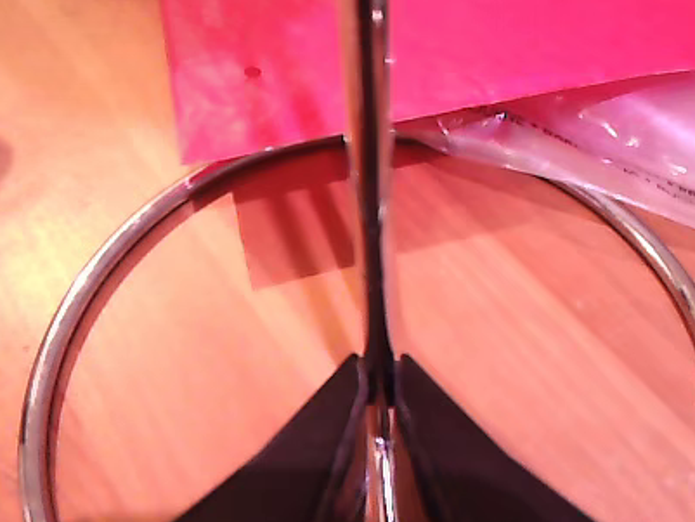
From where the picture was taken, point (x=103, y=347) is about 16.5 centimetres away.
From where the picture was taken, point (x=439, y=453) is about 9.7 centimetres away.
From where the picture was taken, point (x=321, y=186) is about 18.5 centimetres away.
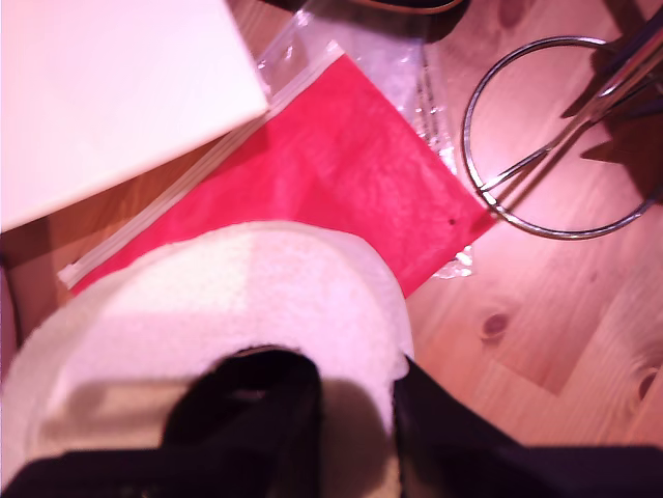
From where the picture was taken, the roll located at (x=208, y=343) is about 10.3 centimetres away.
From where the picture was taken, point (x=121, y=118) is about 27.7 centimetres away.
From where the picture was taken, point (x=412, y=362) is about 11.5 centimetres away.
